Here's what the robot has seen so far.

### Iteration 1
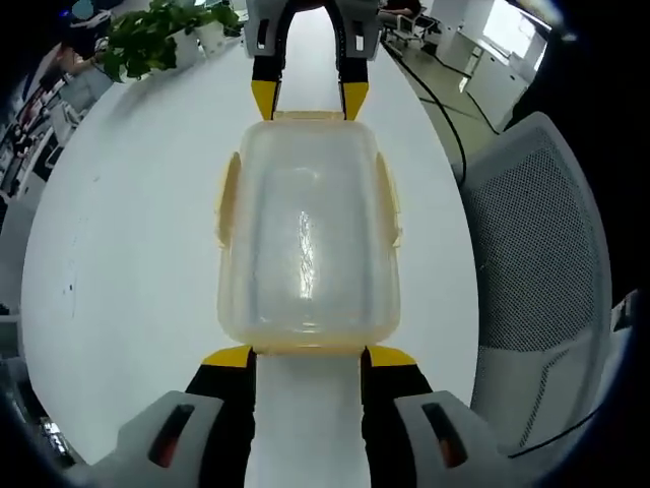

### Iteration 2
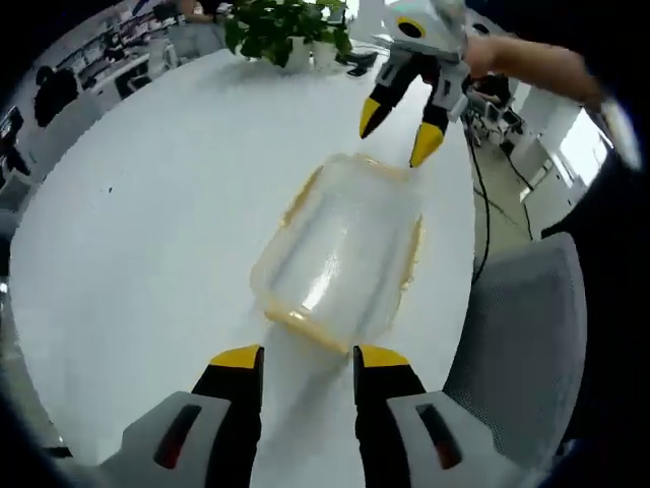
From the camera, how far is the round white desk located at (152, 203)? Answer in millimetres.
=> From the lens, the round white desk located at (152, 203) is about 240 millimeters away.
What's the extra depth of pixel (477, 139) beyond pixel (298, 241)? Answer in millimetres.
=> The range offset of pixel (477, 139) beyond pixel (298, 241) is 1780 millimeters.
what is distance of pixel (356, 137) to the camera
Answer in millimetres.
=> The distance from the camera to pixel (356, 137) comes out to 349 millimeters.
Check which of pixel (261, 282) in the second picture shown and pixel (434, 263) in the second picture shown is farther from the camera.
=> From the camera's viewpoint, the farther of pixel (261, 282) in the second picture shown and pixel (434, 263) in the second picture shown is pixel (434, 263) in the second picture shown.
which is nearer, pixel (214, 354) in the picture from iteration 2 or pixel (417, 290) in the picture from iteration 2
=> Between pixel (417, 290) in the picture from iteration 2 and pixel (214, 354) in the picture from iteration 2, the nearer to the camera turns out to be pixel (214, 354) in the picture from iteration 2.
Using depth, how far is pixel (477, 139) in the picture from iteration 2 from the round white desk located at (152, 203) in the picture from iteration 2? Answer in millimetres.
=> From pixel (477, 139) in the picture from iteration 2 to the round white desk located at (152, 203) in the picture from iteration 2 it is 3259 millimeters.
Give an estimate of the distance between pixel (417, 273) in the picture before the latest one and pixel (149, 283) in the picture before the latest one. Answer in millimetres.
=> Between pixel (417, 273) in the picture before the latest one and pixel (149, 283) in the picture before the latest one, the distance is 285 millimeters.
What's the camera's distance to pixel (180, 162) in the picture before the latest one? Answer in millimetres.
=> The distance between the lens and pixel (180, 162) in the picture before the latest one is 231 millimeters.
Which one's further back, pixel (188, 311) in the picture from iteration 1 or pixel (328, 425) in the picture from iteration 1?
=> Between pixel (188, 311) in the picture from iteration 1 and pixel (328, 425) in the picture from iteration 1, the greater distance from the camera belongs to pixel (188, 311) in the picture from iteration 1.
